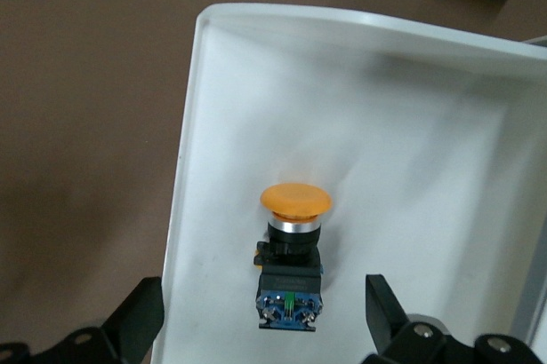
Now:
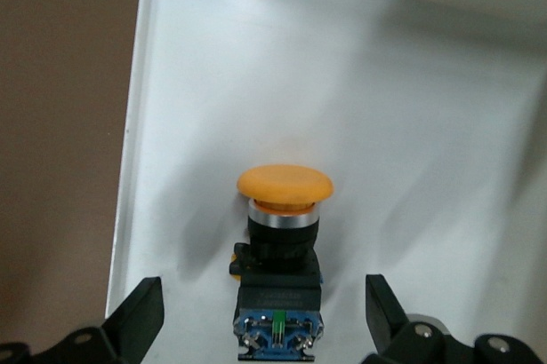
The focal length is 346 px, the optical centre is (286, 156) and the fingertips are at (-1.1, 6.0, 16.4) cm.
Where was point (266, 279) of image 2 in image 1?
[280, 269]
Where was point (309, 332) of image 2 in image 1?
[312, 309]
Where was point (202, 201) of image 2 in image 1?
[233, 209]
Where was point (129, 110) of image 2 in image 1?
[181, 142]
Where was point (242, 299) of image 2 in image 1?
[262, 283]
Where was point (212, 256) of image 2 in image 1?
[240, 250]
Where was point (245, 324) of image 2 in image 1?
[265, 301]
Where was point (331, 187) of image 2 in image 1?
[329, 203]
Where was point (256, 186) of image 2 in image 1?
[274, 202]
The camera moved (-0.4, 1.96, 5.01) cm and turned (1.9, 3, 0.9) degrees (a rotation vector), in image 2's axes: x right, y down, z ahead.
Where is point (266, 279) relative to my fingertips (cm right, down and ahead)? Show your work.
Same point in image 1: (280, 269)
Lens distortion: small
Corrected for the turn = (280, 269) rotated by (-1.9, -3, -0.9) degrees = (264, 282)
Shift in y = 282 - 279 = 3 px, too small to triangulate
Depth by eye ~ 14.5 cm
Right of the camera = (x - centre x) * depth / focal length = (266 - 286) * 14.5 / 346 = -0.8 cm
Down from the camera = (y - centre y) * depth / focal length = (279 - 156) * 14.5 / 346 = 5.2 cm
Offset = (right, down, depth) - fingertips = (-0.8, 5.2, 14.5) - (-1.1, 6.0, 16.4) = (0.3, -0.8, -1.9) cm
Between the fingers? yes
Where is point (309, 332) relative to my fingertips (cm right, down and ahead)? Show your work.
Same point in image 1: (312, 309)
Lens distortion: small, but the shift is too small to rely on once the turn is undone
Depth by eye ~ 14.8 cm
Right of the camera = (x - centre x) * depth / focal length = (309 - 286) * 14.8 / 346 = 1.0 cm
Down from the camera = (y - centre y) * depth / focal length = (332 - 156) * 14.8 / 346 = 7.5 cm
Offset = (right, down, depth) - fingertips = (1.0, 7.5, 14.8) - (-1.1, 6.0, 16.4) = (2.1, 1.5, -1.6) cm
Between the fingers? maybe
